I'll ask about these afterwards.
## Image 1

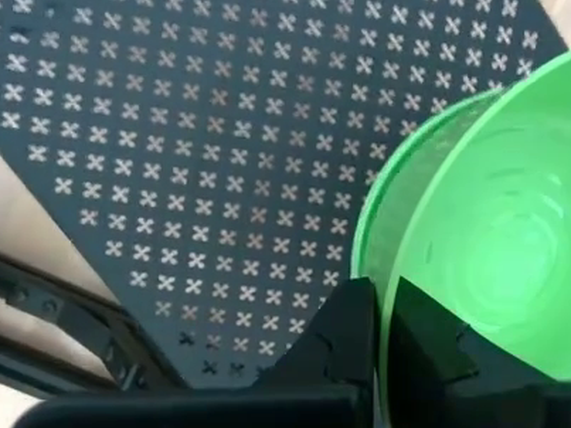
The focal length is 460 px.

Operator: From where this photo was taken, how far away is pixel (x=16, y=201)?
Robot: Along the camera's viewing axis, pixel (x=16, y=201) is 33.1 cm out.
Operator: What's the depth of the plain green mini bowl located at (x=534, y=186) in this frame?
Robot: The depth at the plain green mini bowl located at (x=534, y=186) is 13.6 cm.
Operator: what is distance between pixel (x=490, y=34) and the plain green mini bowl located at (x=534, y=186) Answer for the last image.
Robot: A straight line from pixel (x=490, y=34) to the plain green mini bowl located at (x=534, y=186) would be 8.5 cm long.
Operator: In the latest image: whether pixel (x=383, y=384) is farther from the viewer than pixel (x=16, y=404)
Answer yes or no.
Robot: no
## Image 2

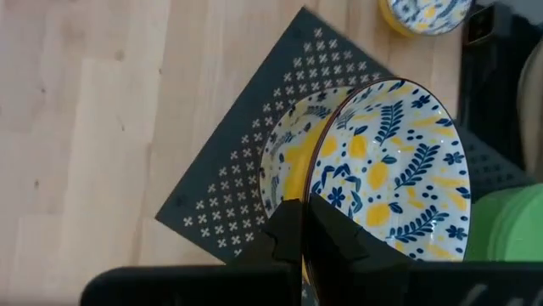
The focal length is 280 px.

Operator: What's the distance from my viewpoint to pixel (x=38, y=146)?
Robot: Pixel (x=38, y=146) appears at a camera distance of 32.3 cm.
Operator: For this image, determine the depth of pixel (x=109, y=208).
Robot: The estimated depth of pixel (x=109, y=208) from the camera is 33.3 cm.
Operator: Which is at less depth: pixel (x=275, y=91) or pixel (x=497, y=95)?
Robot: In the comparison between pixel (x=275, y=91) and pixel (x=497, y=95), the closer to the camera is pixel (x=275, y=91).
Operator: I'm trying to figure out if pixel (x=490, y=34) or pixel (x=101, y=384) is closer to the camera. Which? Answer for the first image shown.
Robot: Looking at pixel (x=490, y=34) and pixel (x=101, y=384), what sits nearer the lens is pixel (x=490, y=34).
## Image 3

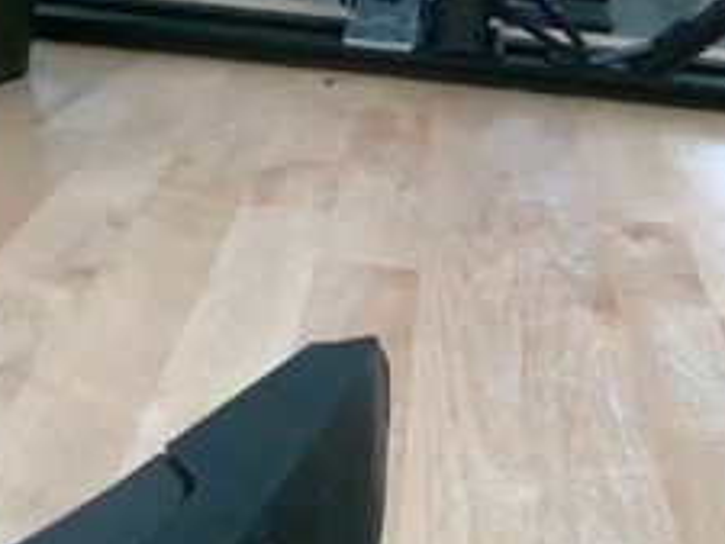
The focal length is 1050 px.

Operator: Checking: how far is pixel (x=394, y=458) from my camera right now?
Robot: The z-distance from the camera to pixel (x=394, y=458) is 37.9 cm.
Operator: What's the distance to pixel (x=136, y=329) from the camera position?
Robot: The z-distance from the camera to pixel (x=136, y=329) is 44.1 cm.
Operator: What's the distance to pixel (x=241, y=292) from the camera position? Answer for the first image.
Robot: The range from the camera to pixel (x=241, y=292) is 20.2 cm.
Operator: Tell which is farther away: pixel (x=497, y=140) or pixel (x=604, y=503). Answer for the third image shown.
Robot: Between pixel (x=497, y=140) and pixel (x=604, y=503), the more distant from the lens is pixel (x=497, y=140).
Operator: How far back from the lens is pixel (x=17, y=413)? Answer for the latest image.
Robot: Pixel (x=17, y=413) has a depth from the camera of 39.1 cm.
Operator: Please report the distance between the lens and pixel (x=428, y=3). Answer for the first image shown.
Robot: Pixel (x=428, y=3) appears at a camera distance of 18.6 cm.
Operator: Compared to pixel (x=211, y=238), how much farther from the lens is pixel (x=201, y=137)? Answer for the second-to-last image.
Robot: The distance from the camera to pixel (x=201, y=137) exceeds that to pixel (x=211, y=238) by 13.4 cm.
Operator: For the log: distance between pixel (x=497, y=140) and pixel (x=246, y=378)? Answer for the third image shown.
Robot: Straight-line distance, pixel (x=497, y=140) to pixel (x=246, y=378): 29.9 cm.
